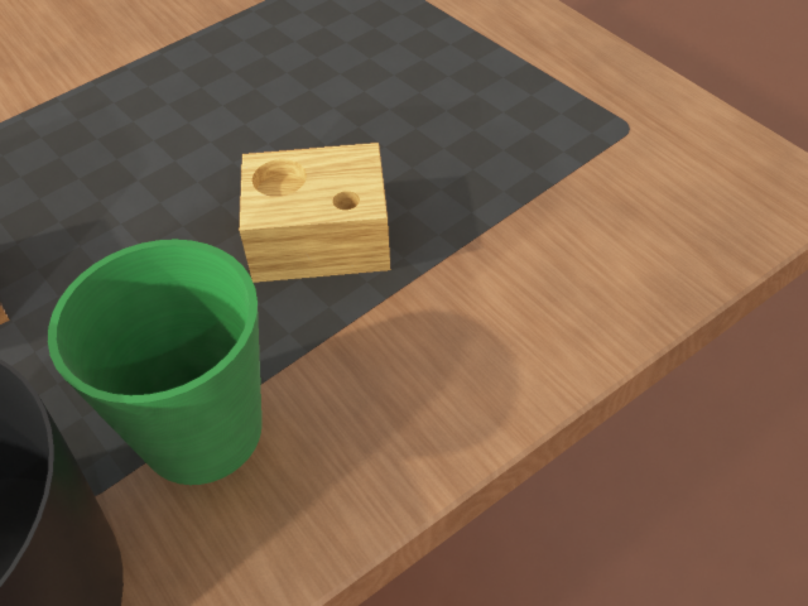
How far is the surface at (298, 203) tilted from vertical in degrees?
90
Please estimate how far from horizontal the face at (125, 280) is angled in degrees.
82
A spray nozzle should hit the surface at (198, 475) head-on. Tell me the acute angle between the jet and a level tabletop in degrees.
8
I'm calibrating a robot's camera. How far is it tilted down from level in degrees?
51
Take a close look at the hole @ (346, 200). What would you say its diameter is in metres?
0.013
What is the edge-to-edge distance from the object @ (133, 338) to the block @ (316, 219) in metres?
0.053
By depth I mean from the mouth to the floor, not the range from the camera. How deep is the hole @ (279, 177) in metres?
0.010
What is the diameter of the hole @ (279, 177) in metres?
0.027
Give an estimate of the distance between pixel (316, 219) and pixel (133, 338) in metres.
0.100
